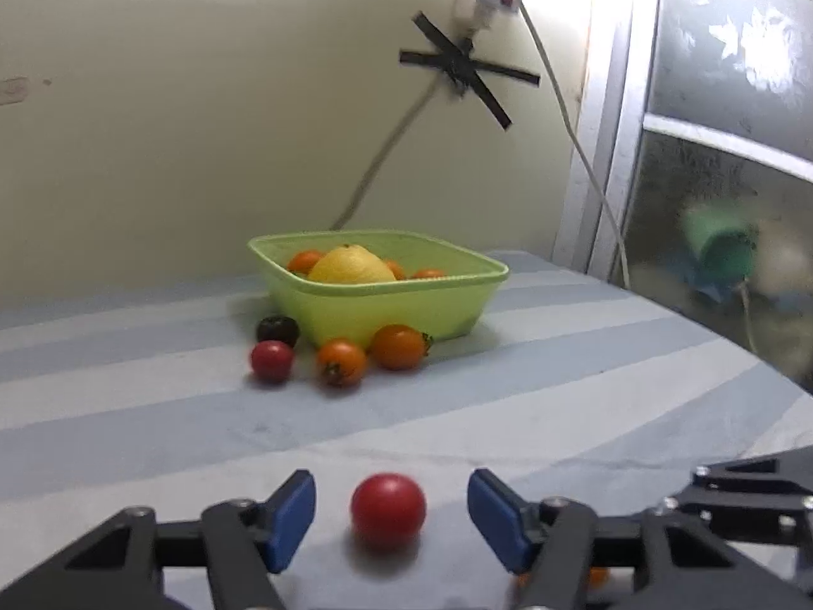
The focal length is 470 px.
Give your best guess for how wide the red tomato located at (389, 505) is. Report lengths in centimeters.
roughly 2.9cm

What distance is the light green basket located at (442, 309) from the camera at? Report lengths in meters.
roughly 0.337m

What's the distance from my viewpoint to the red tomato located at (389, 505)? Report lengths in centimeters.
roughly 17.1cm

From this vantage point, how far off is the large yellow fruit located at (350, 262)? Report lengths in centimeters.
roughly 32.2cm

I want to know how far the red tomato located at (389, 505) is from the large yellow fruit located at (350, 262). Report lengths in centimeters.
roughly 19.8cm

